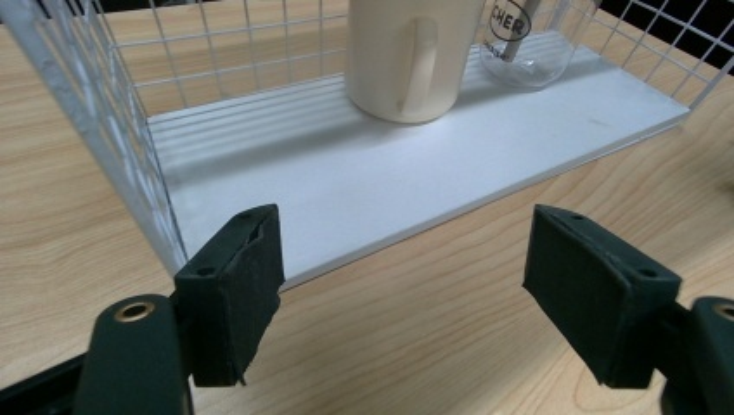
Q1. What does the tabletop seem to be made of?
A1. It seems to be made of wood or a wood-look laminate.

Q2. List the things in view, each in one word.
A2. Mug, glass, shelf, table, gripper

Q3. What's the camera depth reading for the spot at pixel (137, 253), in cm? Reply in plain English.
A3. The spot at pixel (137, 253) has a depth from the camera of 20.0 cm.

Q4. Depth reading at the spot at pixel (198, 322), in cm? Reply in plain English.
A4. The spot at pixel (198, 322) has a depth from the camera of 6.9 cm.

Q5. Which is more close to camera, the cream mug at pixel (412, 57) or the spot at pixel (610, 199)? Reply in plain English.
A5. Of the cream mug at pixel (412, 57) and the spot at pixel (610, 199), the shallower in depth is the cream mug at pixel (412, 57).

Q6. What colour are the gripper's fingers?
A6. The gripper's fingers are black.

